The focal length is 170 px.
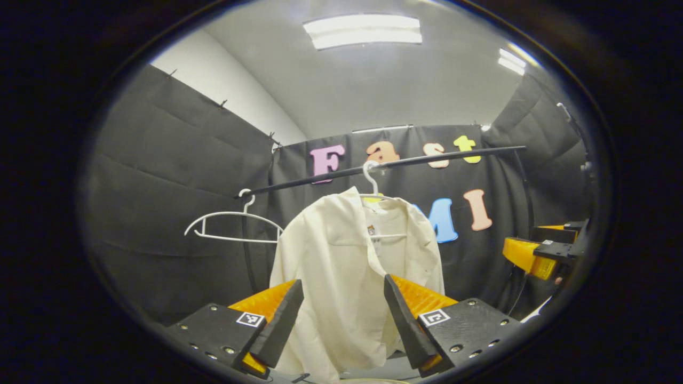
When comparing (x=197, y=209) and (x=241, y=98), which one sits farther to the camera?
(x=241, y=98)

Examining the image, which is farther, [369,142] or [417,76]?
[417,76]

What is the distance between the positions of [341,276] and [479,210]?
943 millimetres

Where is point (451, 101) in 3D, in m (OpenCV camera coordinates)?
(1.749, -1.664, 1.913)

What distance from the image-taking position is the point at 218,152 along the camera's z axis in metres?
0.896

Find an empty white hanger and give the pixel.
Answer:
(232, 223)

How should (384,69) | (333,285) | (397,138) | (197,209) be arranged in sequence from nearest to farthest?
(333,285) < (197,209) < (397,138) < (384,69)

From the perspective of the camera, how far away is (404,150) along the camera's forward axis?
1151mm

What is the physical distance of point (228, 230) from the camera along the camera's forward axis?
862mm

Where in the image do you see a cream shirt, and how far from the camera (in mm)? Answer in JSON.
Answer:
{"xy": [347, 277], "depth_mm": 298}

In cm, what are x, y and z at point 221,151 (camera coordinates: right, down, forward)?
(-81.2, -32.7, 91.7)

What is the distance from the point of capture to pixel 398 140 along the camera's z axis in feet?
3.952

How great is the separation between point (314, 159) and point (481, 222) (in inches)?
51.18

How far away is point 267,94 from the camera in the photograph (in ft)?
5.764

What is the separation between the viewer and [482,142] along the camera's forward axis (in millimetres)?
871

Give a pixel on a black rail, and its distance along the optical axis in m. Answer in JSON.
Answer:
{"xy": [383, 165], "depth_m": 0.415}

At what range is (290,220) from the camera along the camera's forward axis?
1158 mm

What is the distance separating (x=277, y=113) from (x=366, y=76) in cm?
135.9

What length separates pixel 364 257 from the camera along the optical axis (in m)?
0.305

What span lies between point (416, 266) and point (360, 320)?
19.5 cm
